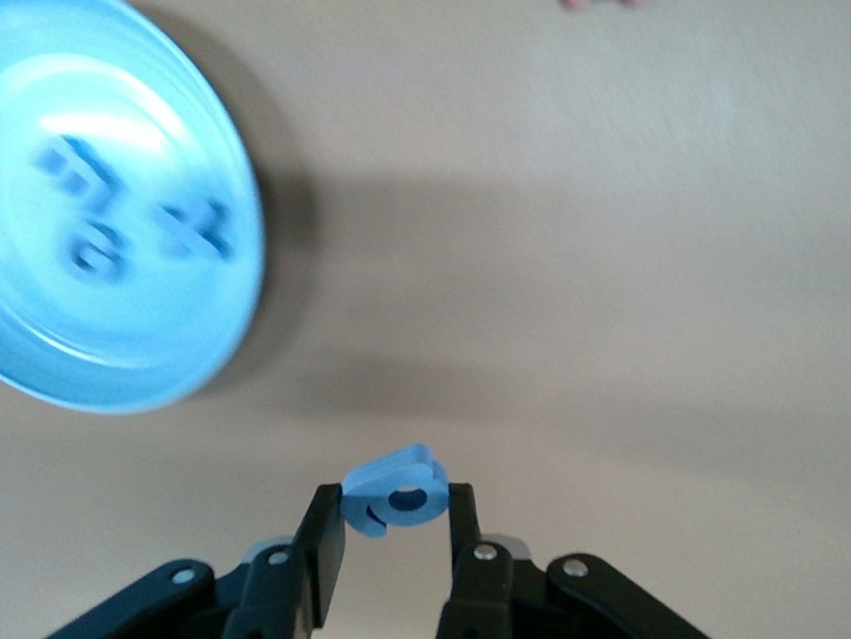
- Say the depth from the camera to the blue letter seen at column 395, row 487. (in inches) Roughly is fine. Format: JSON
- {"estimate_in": 6}
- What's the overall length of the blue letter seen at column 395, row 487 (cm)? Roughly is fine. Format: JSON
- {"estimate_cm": 3}
